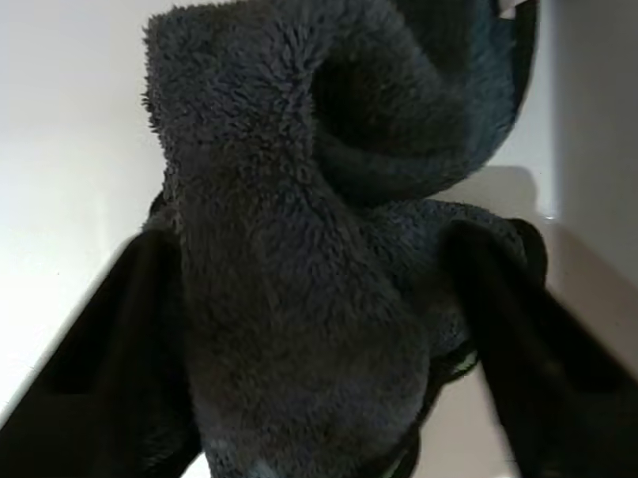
Which is further into the scene, the spot at (50, 328) or the spot at (537, 98)?
The spot at (50, 328).
Give me the depth of the spot at (428, 468). Use inches.
About 7.9 inches.
How far into the scene is the spot at (477, 413), counting from the camera? Use inches.
About 7.8 inches.
How far is the spot at (20, 360) from me, looking through this camera? Use inches.
About 7.6 inches.
depth of the spot at (33, 306)
Use inches.
About 7.5 inches.
Camera-to-spot at (434, 445) range? Use inches.
About 7.9 inches.
How far off is the spot at (33, 306) from the spot at (20, 360)? Use inches.
About 0.9 inches.
how far apart the spot at (434, 445) and the spot at (477, 413)
Use inches.
About 0.8 inches.
